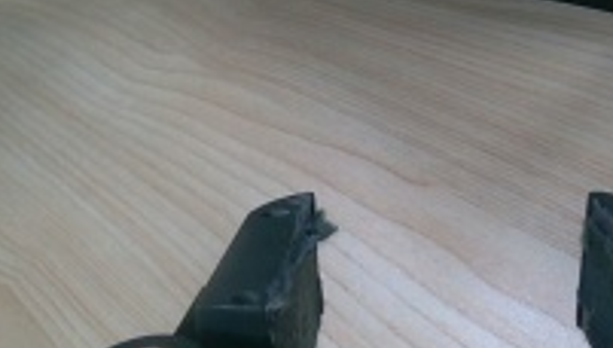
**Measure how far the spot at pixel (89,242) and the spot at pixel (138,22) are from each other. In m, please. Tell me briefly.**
Roughly 0.129 meters in a straight line.

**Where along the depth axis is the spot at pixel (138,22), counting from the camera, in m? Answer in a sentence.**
It's about 0.348 meters away.

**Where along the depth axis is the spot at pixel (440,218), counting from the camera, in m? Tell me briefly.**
Around 0.204 meters.

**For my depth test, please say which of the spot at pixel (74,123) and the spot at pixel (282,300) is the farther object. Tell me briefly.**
The spot at pixel (74,123).

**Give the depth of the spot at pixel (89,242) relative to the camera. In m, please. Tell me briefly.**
Maybe 0.268 meters.

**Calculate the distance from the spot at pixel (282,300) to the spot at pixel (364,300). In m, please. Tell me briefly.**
Looks like 0.129 meters.

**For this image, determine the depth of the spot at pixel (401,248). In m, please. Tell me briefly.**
0.204 meters or so.

